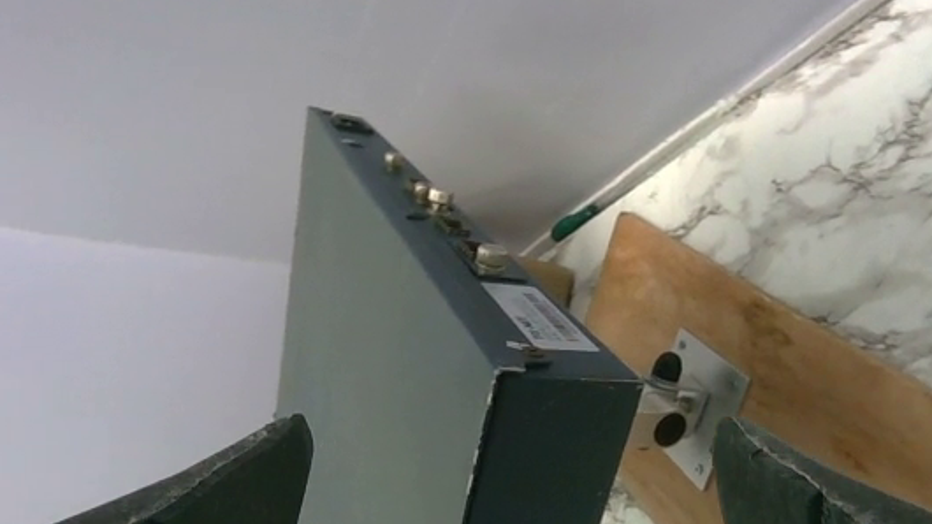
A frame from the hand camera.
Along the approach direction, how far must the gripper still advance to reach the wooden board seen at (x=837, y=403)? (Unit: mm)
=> 168
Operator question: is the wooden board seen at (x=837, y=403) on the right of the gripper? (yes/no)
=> yes
